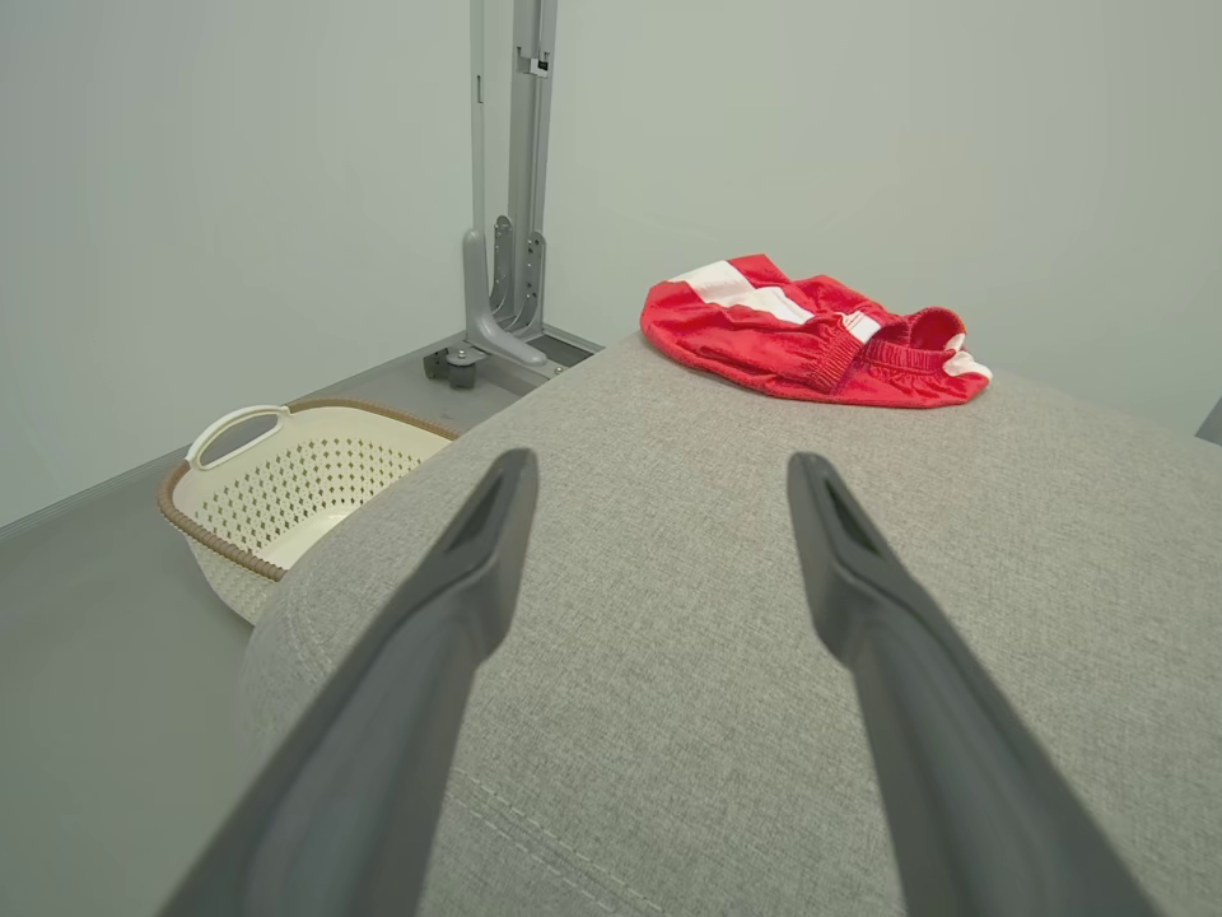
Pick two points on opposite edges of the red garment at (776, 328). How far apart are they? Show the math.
Real size ≈ 26.2 cm
Opposite edges: (651, 291), (982, 389)
Size in the image = √((982 − 651)² + (389 − 291)²) = 345 px
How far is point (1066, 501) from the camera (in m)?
0.337
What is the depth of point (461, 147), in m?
0.891
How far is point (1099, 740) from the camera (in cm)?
22.1
